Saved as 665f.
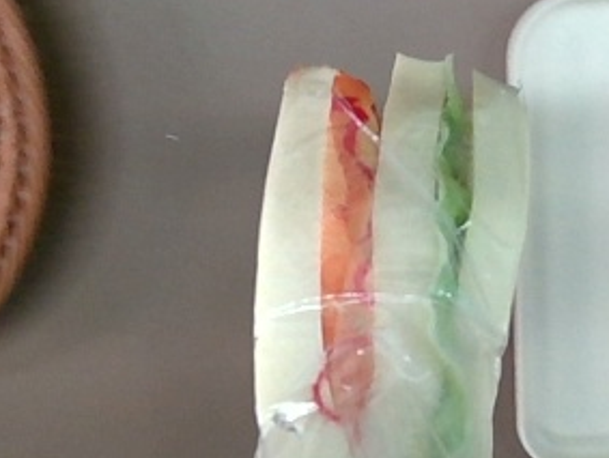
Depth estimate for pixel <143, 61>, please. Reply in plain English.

The range from the camera to pixel <143, 61> is 0.429m.

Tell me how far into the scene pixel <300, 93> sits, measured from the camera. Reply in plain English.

The camera is separated from pixel <300, 93> by 0.173m.

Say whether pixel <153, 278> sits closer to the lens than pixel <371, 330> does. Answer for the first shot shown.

nope

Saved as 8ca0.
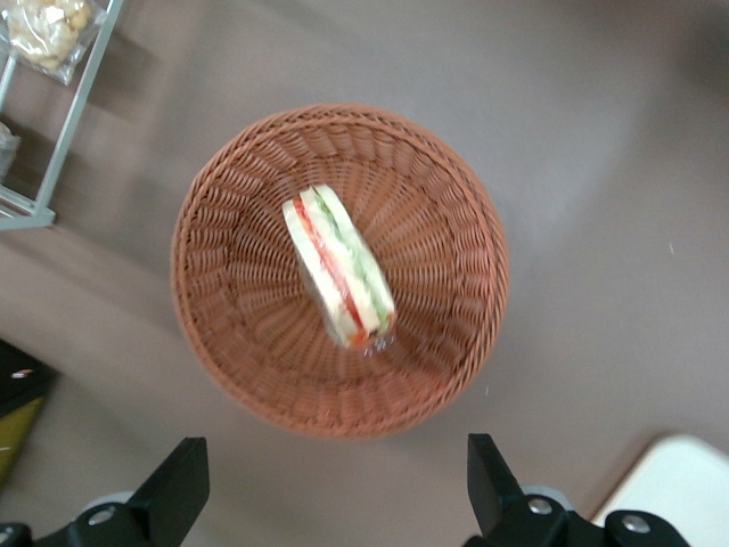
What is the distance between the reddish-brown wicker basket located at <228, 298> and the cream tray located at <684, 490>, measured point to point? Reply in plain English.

In the real scene, the reddish-brown wicker basket located at <228, 298> and the cream tray located at <684, 490> are separated by 0.508m, point to point.

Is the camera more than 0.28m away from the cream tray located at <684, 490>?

yep

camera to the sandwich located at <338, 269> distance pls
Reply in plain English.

The distance between the lens and the sandwich located at <338, 269> is 0.334m.

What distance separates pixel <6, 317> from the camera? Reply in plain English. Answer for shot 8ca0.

The distance between the lens and pixel <6, 317> is 0.461m.

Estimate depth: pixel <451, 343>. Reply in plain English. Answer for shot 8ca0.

The range from the camera to pixel <451, 343> is 0.412m.

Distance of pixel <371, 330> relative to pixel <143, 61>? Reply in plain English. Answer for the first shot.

Between pixel <143, 61> and pixel <371, 330>, the distance is 0.326m.

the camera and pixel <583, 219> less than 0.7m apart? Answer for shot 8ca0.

yep

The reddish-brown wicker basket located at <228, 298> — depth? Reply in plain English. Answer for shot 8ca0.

The depth of the reddish-brown wicker basket located at <228, 298> is 0.435m.

